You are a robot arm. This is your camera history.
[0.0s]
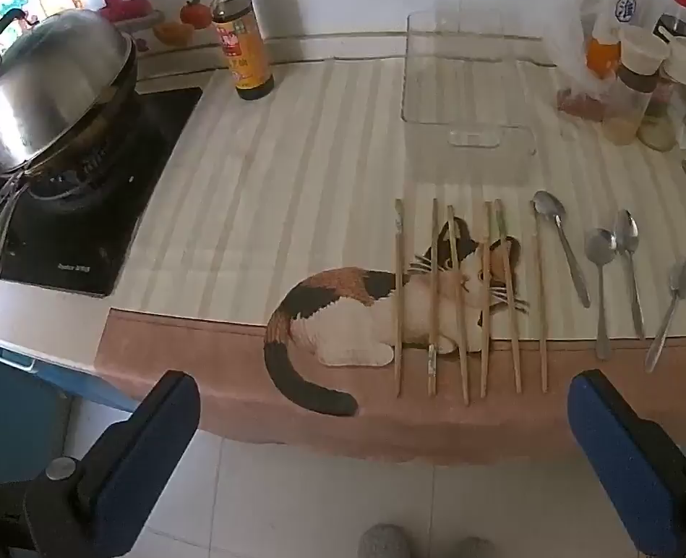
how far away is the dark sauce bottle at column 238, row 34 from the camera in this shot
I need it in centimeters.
54.7 cm

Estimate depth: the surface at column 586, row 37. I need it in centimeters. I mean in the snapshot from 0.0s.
49.2 cm

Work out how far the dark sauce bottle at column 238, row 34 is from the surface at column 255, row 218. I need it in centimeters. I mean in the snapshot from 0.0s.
26.9 cm

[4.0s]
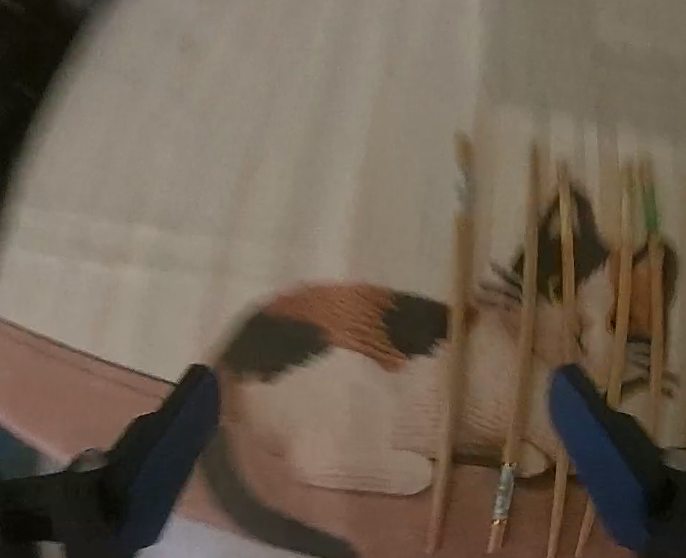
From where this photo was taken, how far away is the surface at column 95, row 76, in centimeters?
30.6 cm

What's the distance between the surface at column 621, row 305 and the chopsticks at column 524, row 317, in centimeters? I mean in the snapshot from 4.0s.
5.8 cm

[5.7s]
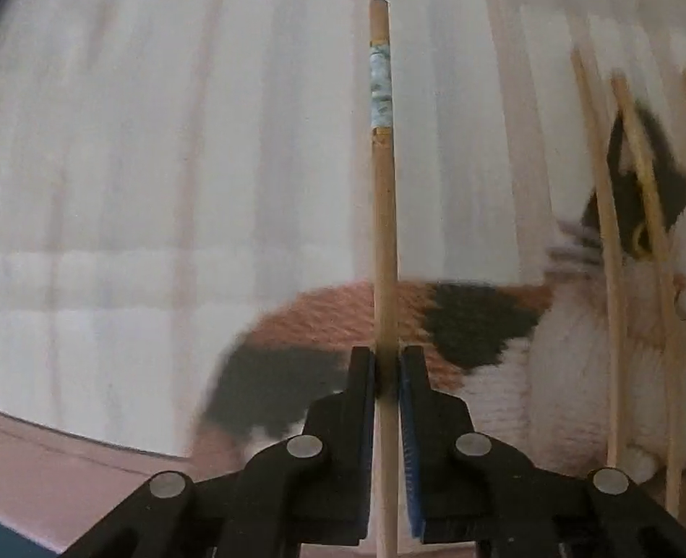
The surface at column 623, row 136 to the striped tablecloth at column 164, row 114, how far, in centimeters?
20.5 cm

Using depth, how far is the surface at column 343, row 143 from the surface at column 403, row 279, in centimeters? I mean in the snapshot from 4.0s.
9.0 cm

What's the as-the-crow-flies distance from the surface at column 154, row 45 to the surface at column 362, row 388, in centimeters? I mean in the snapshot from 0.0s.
70.5 cm

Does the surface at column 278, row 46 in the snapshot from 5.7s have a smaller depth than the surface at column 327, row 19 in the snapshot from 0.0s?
Yes

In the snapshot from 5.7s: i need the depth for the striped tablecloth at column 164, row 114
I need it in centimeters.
18.4 cm

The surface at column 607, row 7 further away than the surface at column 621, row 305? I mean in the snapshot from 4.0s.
Yes

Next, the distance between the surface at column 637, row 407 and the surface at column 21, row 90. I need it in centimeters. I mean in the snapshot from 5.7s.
36.8 cm

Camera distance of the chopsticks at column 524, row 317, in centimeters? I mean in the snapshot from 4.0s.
21.5 cm

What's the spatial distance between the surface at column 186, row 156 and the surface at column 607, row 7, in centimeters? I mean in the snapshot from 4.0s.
33.4 cm

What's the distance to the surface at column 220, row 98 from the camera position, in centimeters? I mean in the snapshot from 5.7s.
18.0 cm

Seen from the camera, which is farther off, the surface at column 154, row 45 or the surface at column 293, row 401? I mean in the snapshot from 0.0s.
The surface at column 154, row 45

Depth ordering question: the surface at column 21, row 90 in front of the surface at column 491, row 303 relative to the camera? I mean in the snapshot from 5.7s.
No

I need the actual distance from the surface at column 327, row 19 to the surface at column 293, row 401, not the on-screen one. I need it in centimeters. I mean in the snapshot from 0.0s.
57.2 cm

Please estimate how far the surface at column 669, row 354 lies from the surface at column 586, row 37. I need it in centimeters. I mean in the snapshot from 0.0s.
44.6 cm

